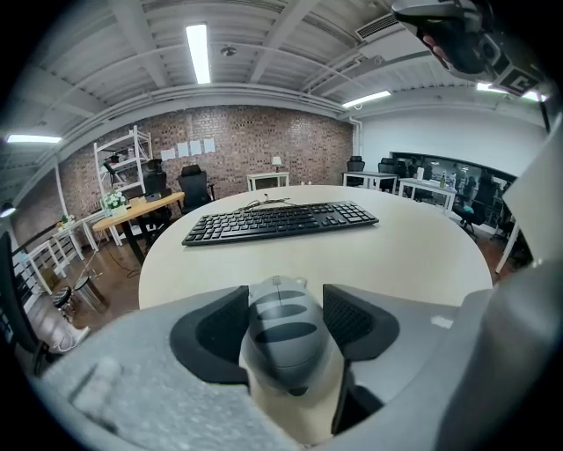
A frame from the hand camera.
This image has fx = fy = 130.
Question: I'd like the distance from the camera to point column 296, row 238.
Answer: 25.2 centimeters

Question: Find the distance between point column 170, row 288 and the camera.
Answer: 14.4 centimeters

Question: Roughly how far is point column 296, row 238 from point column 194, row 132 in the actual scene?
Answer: 316.0 centimeters

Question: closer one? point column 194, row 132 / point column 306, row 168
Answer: point column 194, row 132

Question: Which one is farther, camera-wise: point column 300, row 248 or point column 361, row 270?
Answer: point column 300, row 248

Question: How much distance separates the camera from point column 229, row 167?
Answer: 264.6 centimeters

